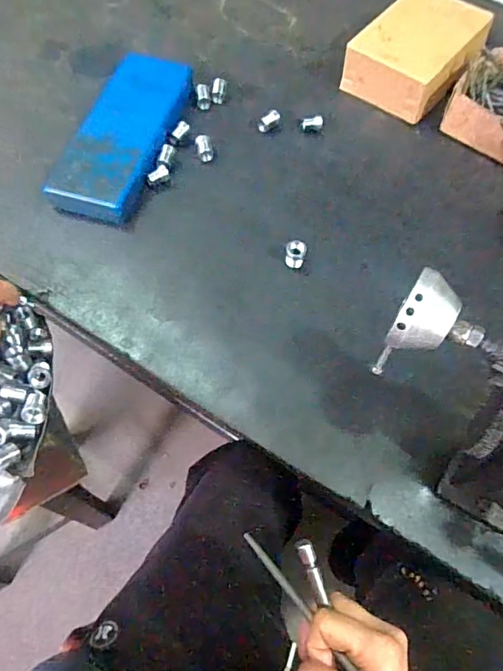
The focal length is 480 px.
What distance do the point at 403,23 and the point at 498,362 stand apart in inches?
20.36

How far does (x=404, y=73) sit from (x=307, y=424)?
44.6 cm

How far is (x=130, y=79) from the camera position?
0.599m

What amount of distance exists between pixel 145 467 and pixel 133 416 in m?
0.112

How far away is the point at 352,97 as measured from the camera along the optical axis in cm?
64.5

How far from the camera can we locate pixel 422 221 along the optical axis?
55.7 cm

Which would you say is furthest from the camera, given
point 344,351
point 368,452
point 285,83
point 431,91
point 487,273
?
point 285,83

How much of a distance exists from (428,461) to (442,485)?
0.023 metres

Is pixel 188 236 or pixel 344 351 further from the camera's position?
pixel 188 236

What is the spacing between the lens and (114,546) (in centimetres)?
92.1

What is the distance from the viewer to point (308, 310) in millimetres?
497

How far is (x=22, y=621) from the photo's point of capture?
0.854m

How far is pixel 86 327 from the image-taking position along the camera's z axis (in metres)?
0.481

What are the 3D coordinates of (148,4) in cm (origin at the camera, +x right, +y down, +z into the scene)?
(-15.1, -48.5, 73.3)

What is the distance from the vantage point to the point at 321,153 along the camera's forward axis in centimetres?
59.7

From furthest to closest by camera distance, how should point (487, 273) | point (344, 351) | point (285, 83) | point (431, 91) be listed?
1. point (285, 83)
2. point (431, 91)
3. point (487, 273)
4. point (344, 351)

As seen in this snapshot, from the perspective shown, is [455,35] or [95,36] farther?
[95,36]

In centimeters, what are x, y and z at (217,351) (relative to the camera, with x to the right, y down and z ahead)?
(-3.3, 1.7, 47.3)

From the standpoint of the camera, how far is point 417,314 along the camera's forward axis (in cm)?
28.3

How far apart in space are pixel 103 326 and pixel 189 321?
0.281ft

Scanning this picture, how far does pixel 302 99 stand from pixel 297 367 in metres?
0.375

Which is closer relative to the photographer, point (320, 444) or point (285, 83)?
point (320, 444)

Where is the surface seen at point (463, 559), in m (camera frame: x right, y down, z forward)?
(0.173, 0.183, 0.383)
